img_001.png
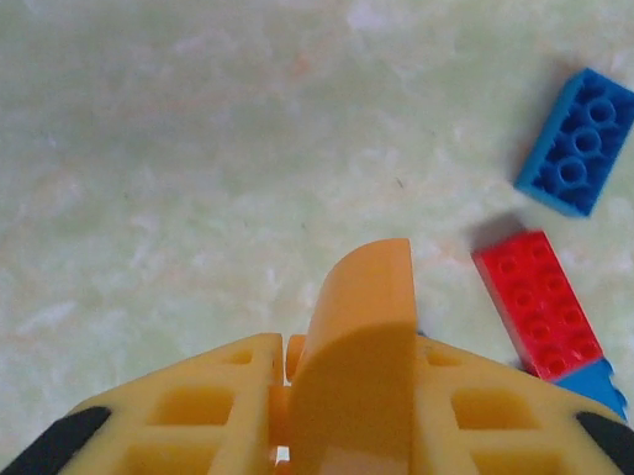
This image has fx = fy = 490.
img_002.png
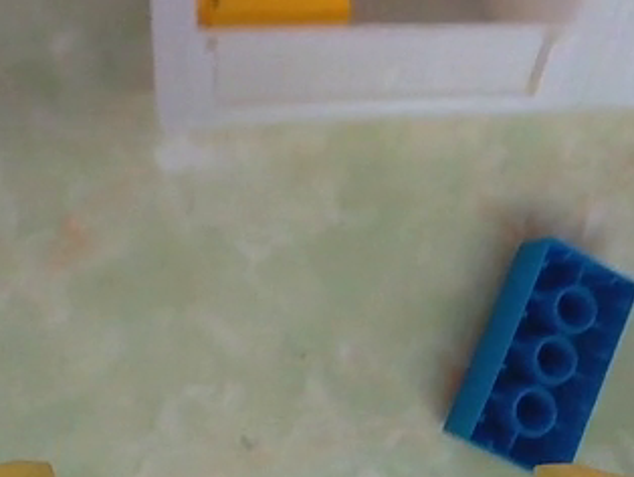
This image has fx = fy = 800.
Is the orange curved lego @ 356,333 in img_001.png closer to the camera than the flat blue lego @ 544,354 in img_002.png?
yep
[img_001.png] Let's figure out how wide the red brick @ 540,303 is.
3.5 cm
